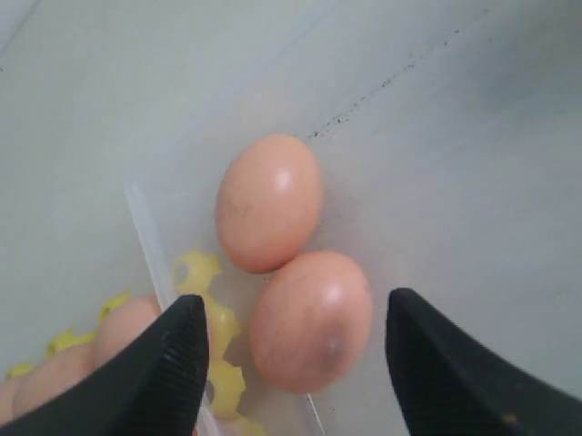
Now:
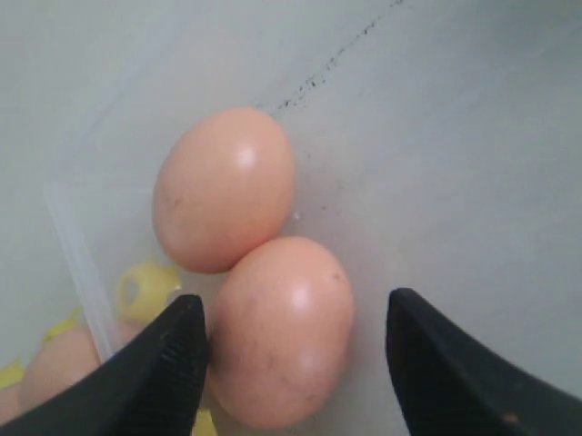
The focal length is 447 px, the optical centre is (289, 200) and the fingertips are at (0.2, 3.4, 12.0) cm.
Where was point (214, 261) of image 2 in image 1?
[262, 263]
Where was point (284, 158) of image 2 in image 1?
[315, 177]
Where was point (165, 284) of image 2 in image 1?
[208, 271]
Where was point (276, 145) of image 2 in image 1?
[310, 167]
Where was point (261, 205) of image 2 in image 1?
[298, 217]
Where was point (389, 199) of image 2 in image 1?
[395, 213]
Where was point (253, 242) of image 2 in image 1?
[292, 249]
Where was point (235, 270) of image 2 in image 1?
[280, 272]
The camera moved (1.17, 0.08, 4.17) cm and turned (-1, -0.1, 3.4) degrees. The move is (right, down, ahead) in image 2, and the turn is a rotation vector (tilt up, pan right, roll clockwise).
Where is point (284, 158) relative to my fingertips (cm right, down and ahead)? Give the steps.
Match in image 1: (315, 177)
Lens distortion: small
Without the rotation = (315, 177) rotated by (1, 0.1, -3.4) degrees = (314, 168)
Shift in x = 314 - 284 = 30 px
Pixels from centre = 314 - 289 = 25 px
Depth = (focal length × move right - pixels from centre × move ahead) / shift = (447 × 1.17 - 25 × 4.17) / 30 = (522.99 - 104.25) / 30 = 418.74 / 30 = 14.0 cm
Right of the camera = (x - centre x) × depth / focal length = (284 - 289) × 14.0 / 447 = -0.2 cm
Down from the camera = (y - centre y) × depth / focal length = (158 - 200) × 14.0 / 447 = -1.3 cm
From the fingertips = (right, down, depth) - fingertips = (-0.2, -1.3, 14.0) - (0.2, 3.4, 12.0) = (-0.4, -4.7, 2.0) cm
Between the fingers? no
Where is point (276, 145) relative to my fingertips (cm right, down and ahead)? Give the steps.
Match in image 1: (310, 167)
Lens distortion: small
Without the rotation = (310, 167) rotated by (1, 0.1, -3.4) degrees = (309, 158)
Shift in x = 309 - 276 = 33 px
Pixels from centre = 309 - 289 = 20 px
Depth = (focal length × move right - pixels from centre × move ahead) / shift = (447 × 1.17 - 20 × 4.17) / 33 = (522.99 - 83.4) / 33 = 439.59 / 33 = 13.3 cm
Right of the camera = (x - centre x) × depth / focal length = (276 - 289) × 13.3 / 447 = -0.4 cm
Down from the camera = (y - centre y) × depth / focal length = (145 - 200) × 13.3 / 447 = -1.6 cm
From the fingertips = (right, down, depth) - fingertips = (-0.4, -1.6, 13.3) - (0.2, 3.4, 12.0) = (-0.6, -5.0, 1.3) cm
Between the fingers? no
